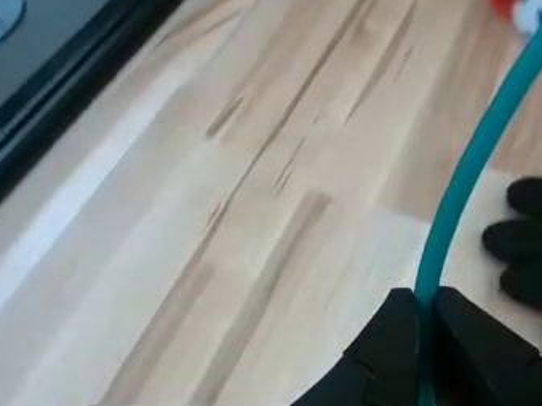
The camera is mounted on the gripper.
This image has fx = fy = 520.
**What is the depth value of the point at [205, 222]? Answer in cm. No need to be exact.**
About 33cm.

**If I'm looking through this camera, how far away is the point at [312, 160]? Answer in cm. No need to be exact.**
About 34cm.

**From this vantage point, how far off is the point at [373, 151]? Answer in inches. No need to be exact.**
About 13in.

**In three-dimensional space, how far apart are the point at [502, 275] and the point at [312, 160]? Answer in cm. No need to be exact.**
About 14cm.

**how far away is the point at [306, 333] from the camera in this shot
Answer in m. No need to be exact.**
About 0.28m.

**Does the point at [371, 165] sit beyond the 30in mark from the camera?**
No.

